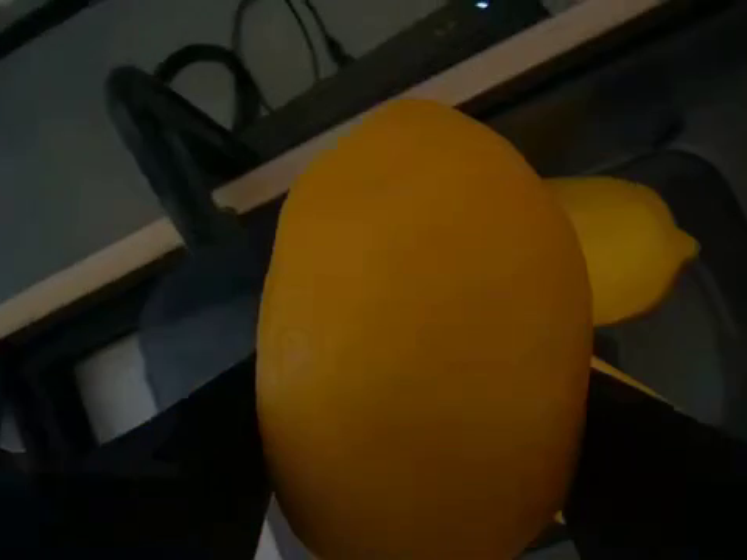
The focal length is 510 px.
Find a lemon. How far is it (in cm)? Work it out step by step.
Pixel: (629, 248)
Edge pixels: (611, 178), (653, 305)
Size in the image = √((653 - 611)² + (305 - 178)²) = 134 px
Actual size ≈ 4.0 cm
Depth = focal length · actual size / size in the image = 510 · 4.0 / 134 = 15.2 cm
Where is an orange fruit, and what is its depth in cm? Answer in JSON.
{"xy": [427, 318], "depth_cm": 7.2}
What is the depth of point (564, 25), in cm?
19.9
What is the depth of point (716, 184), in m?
0.188
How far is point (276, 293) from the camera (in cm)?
7.6
